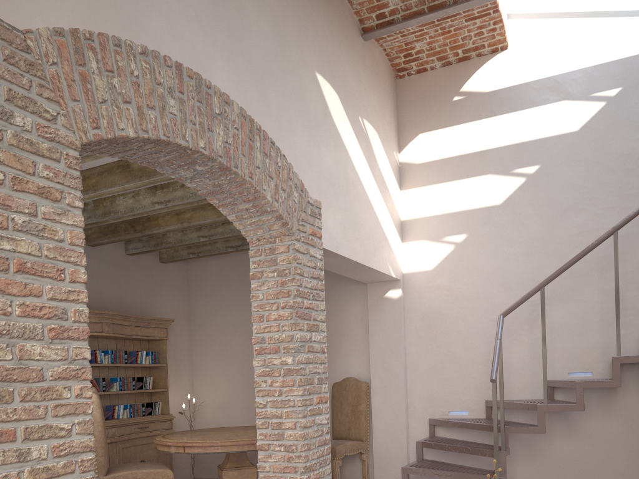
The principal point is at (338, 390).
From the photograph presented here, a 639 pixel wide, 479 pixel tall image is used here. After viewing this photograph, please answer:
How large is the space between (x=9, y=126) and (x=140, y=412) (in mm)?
4436

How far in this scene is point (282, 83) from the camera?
3872 millimetres

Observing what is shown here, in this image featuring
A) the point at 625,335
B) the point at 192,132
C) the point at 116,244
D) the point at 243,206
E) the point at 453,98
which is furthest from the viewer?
the point at 116,244

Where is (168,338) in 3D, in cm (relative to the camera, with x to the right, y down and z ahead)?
(-209, -64, 695)

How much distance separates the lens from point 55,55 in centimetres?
225

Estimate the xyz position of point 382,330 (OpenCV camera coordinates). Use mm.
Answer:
(474, -648, 6076)

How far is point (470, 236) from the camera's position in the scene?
5.72 metres

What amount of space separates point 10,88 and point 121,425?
4.15m

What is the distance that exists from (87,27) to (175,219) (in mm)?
2967

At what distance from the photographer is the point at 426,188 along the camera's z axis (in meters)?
5.90

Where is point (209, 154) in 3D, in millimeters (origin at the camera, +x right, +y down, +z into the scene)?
(-714, -1305, 3123)

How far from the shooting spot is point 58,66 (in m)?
2.27

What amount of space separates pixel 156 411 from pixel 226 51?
4092 millimetres

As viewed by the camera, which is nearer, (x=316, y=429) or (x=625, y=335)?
(x=316, y=429)

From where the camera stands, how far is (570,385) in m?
4.70

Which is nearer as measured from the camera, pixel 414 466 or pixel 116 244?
pixel 414 466

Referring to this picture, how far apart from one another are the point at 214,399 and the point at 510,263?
3893mm

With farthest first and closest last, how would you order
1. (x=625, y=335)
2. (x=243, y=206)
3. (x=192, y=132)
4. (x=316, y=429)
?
(x=625, y=335), (x=316, y=429), (x=243, y=206), (x=192, y=132)

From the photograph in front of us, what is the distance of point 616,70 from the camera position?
16.8 feet

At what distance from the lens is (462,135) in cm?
573

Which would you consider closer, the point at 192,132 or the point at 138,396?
the point at 192,132

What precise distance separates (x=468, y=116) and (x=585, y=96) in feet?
3.52

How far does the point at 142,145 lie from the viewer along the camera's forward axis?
112 inches
